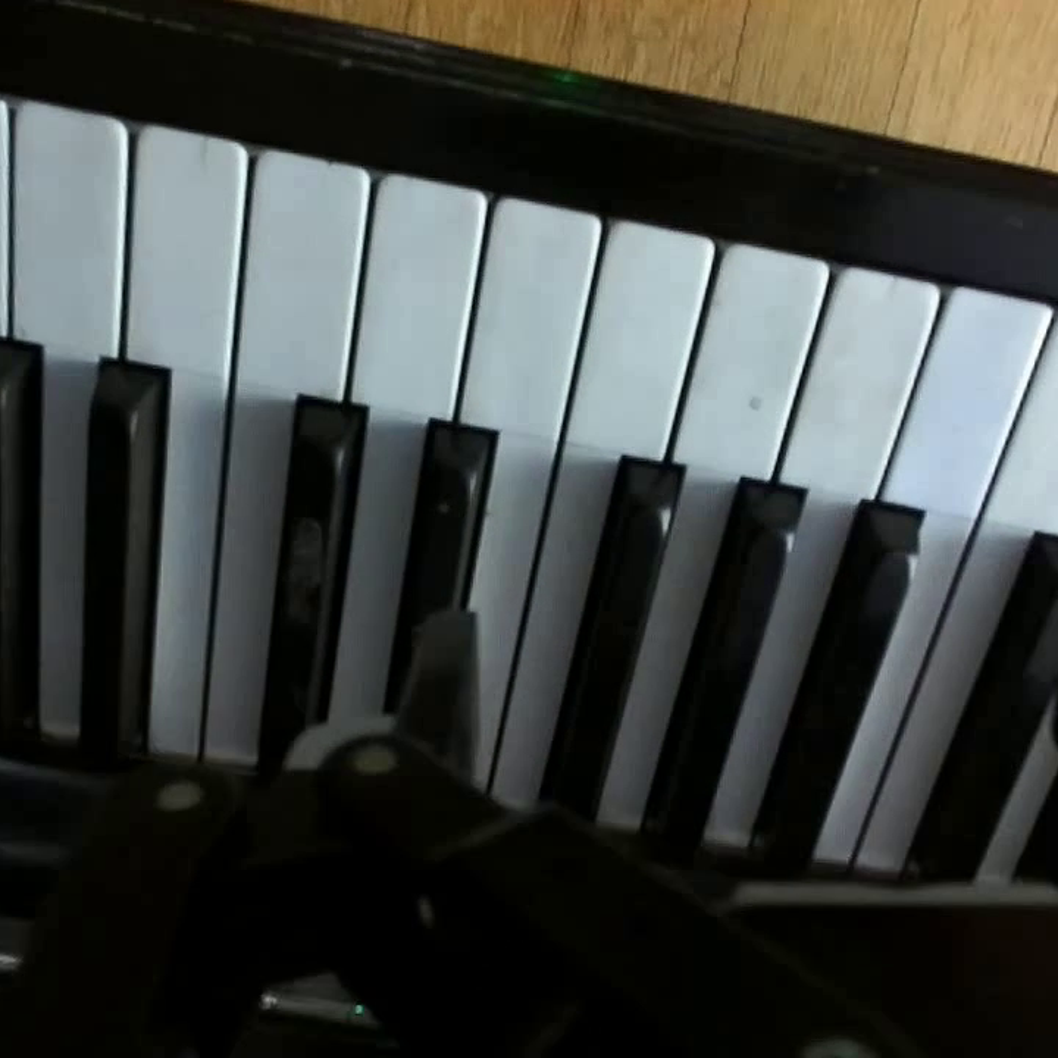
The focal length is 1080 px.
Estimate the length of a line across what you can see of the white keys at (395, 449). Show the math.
Actual span: about 12.3 cm
Edge pixels: (358, 716), (434, 182)
Apparent span = sqrt((434 - 358)^2 + (716 - 182)^2) = 539 px
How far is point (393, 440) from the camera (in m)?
0.234
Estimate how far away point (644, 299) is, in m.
0.223
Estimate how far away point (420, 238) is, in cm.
21.9
